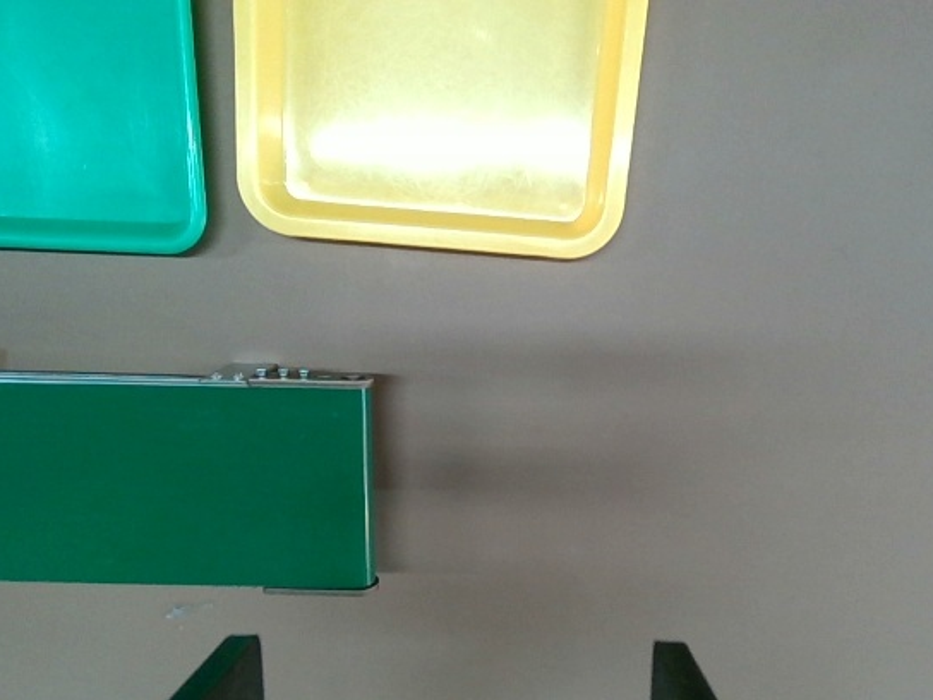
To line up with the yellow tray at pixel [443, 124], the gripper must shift left.
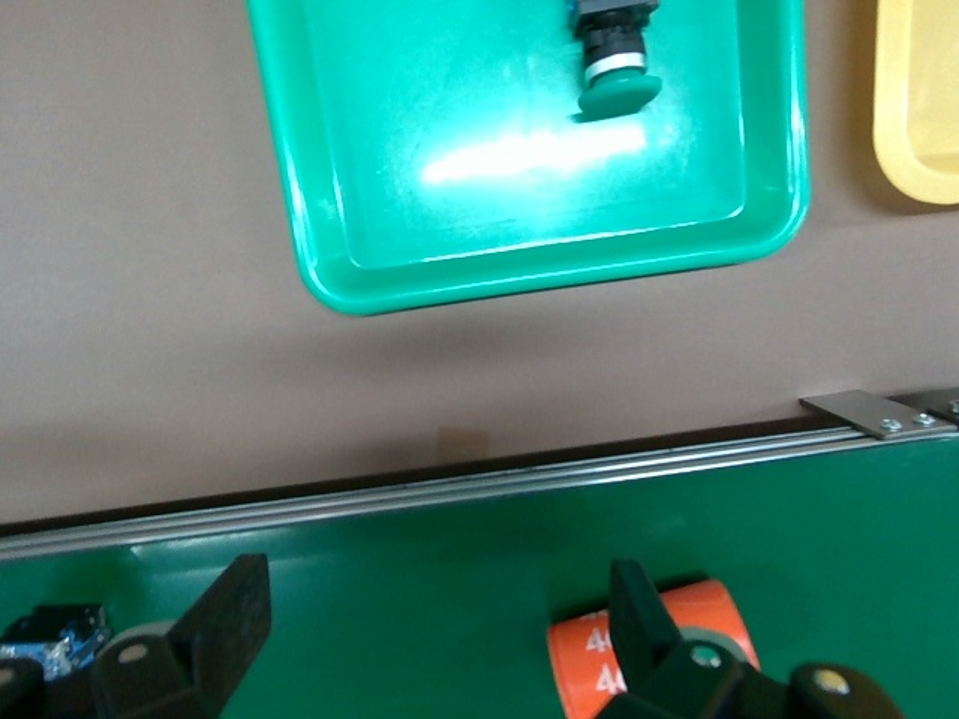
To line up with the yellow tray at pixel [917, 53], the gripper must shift right.
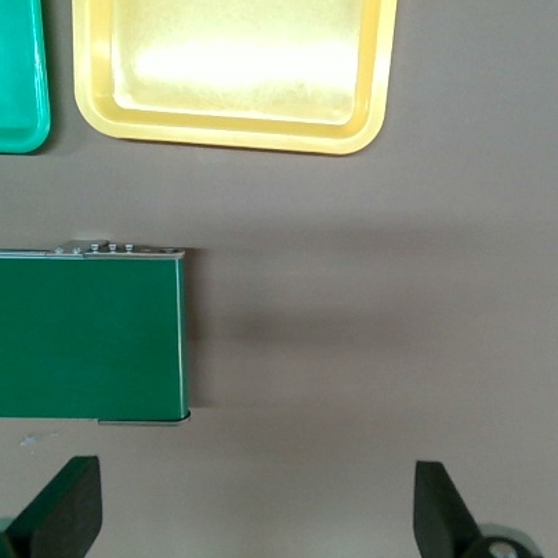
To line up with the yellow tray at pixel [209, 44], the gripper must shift left.
